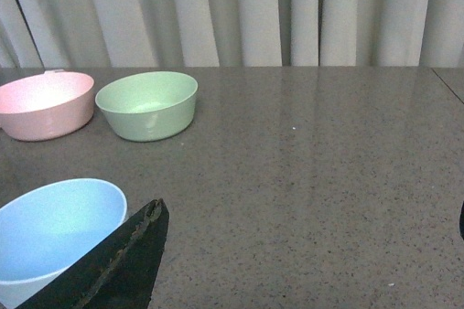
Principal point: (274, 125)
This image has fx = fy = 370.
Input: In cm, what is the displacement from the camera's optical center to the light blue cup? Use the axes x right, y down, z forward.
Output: (-14.8, 6.7, 23.6)
